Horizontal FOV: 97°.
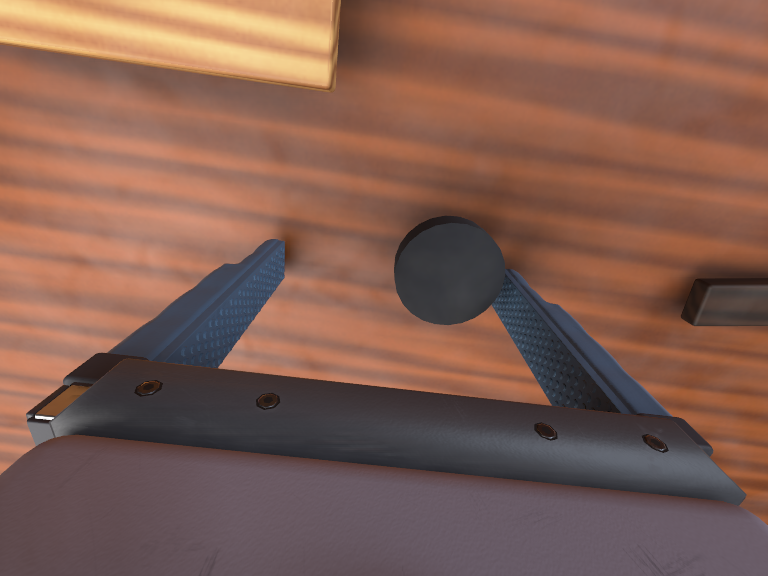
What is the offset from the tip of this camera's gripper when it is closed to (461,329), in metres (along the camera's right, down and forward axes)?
(0.049, 0.038, 0.026)

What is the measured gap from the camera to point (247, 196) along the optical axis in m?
0.20

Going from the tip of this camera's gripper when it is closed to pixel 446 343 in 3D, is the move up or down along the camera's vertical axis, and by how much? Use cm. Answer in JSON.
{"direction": "down", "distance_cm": 4.8}

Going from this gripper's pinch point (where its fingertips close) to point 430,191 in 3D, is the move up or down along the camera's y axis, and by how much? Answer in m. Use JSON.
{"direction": "up", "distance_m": 0.046}

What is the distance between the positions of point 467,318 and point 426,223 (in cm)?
5.5

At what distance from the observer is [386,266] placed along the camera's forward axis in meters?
0.21

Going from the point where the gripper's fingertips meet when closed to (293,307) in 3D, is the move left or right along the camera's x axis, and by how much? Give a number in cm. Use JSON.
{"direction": "left", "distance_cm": 6.5}

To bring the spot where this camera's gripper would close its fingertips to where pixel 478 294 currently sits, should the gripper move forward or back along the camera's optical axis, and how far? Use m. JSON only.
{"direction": "back", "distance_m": 0.036}

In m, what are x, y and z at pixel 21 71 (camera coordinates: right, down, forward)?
(-0.184, -0.110, 0.174)

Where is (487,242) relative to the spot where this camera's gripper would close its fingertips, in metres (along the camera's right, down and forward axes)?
(0.045, -0.013, -0.044)

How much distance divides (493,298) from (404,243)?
54mm

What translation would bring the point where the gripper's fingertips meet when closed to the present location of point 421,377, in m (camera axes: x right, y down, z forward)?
(0.023, 0.075, 0.043)

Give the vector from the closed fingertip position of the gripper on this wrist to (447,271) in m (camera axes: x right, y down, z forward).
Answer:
(0.027, 0.001, -0.041)

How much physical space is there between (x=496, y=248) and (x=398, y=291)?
53 mm

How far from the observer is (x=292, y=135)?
185 mm

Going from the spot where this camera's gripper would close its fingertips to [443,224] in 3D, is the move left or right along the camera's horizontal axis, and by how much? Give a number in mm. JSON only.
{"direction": "right", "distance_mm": 24}

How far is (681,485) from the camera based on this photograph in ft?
0.21

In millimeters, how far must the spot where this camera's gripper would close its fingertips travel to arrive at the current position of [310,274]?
52

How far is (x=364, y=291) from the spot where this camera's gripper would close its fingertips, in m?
0.03

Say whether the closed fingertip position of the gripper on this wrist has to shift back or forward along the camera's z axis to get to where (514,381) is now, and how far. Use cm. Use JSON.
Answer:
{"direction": "forward", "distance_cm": 4.3}
